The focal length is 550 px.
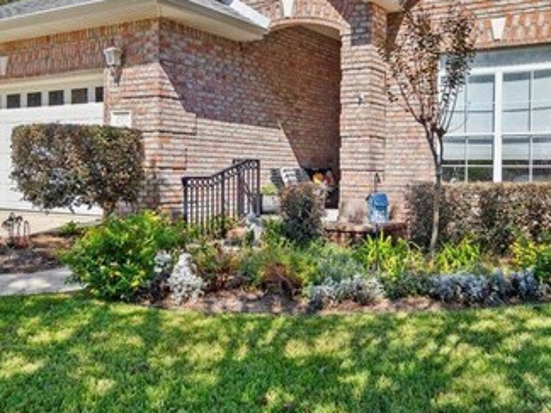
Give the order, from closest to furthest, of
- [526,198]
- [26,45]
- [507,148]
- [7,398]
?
[7,398] < [526,198] < [507,148] < [26,45]

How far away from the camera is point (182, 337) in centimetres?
463

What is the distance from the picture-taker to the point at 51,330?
4.91m

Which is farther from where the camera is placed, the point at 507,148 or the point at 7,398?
the point at 507,148

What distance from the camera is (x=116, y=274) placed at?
572 cm

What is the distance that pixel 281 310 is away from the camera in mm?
5332

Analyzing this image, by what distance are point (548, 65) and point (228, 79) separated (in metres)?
5.87

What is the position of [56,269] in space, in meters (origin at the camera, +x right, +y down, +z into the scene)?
(-2.78, 0.82, 7.62)

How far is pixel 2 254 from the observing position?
838cm

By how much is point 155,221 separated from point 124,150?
309 centimetres

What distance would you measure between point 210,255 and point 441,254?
2839 mm

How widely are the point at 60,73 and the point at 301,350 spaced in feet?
29.9

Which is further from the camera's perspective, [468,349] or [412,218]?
[412,218]

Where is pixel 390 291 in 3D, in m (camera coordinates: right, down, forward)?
(1.20, 0.88, 5.53)

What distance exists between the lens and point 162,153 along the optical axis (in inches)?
382

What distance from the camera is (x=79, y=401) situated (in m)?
3.51

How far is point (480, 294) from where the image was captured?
17.1ft

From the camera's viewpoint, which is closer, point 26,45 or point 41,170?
point 41,170

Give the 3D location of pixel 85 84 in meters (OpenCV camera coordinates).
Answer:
(-3.67, -2.42, 11.52)

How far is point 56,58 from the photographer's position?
1128 cm

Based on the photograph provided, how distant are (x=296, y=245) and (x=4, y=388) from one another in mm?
4401

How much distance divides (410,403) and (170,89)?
7.74m

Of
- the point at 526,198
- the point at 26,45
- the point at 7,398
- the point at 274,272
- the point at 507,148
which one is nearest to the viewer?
the point at 7,398
